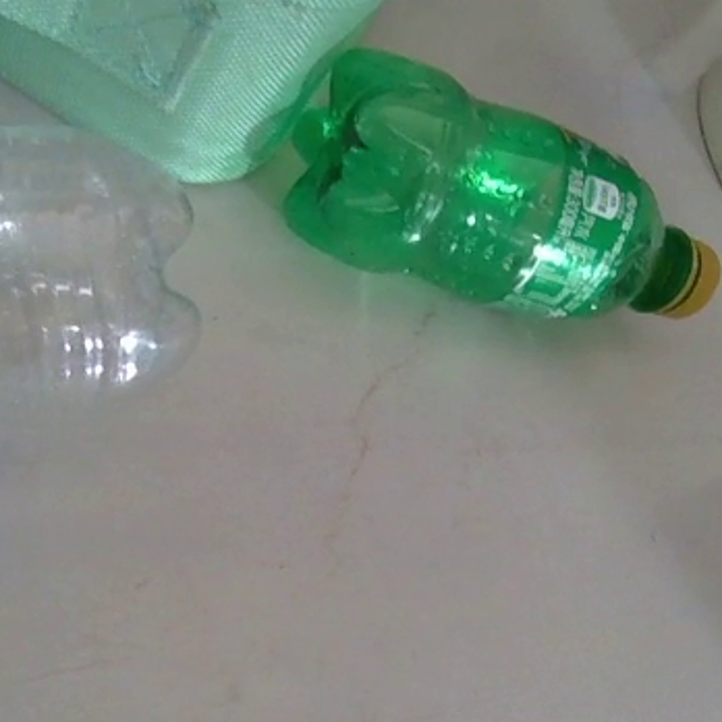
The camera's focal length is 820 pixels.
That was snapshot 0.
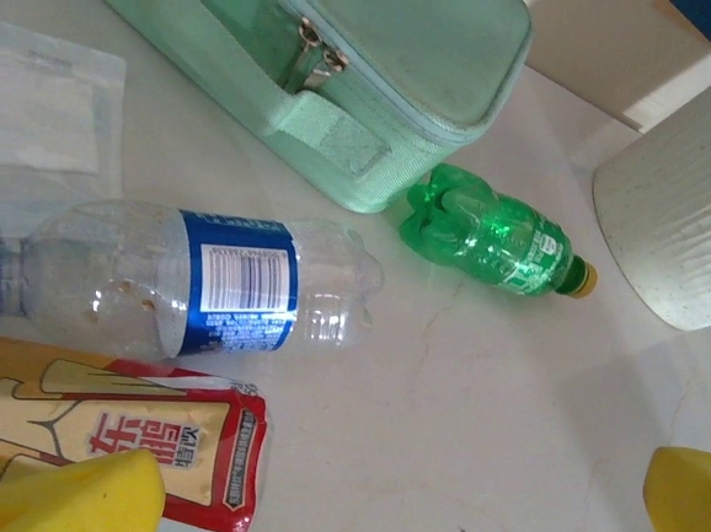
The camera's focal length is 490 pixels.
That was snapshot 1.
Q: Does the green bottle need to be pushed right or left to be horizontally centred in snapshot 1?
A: left
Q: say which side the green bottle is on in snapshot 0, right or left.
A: right
